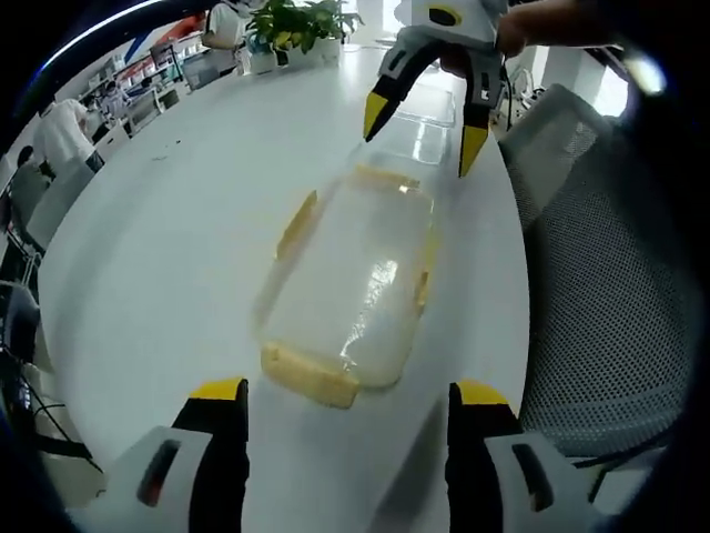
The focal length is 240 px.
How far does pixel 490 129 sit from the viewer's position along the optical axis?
320mm

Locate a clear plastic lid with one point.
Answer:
(353, 278)

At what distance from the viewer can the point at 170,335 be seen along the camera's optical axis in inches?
5.91

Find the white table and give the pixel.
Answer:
(166, 244)

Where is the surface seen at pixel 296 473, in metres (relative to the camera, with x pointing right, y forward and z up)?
(-0.035, 0.107, -0.127)

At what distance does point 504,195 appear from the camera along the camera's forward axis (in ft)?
0.73

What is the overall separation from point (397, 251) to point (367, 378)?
3.90 inches

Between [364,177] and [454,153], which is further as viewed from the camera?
[454,153]

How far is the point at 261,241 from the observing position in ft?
0.63

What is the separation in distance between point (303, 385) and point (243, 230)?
0.15m

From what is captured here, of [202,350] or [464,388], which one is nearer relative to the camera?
[464,388]

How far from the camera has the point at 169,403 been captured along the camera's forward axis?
123mm

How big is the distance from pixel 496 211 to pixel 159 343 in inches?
13.84

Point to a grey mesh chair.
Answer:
(599, 255)

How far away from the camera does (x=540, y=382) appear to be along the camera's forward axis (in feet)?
0.42

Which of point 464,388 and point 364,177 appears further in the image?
point 364,177

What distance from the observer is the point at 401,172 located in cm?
23.5

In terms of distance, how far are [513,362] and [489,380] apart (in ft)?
0.08

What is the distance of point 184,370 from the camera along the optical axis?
0.14 metres

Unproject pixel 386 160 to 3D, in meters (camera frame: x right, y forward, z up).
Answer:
(0.040, 0.247, 0.131)
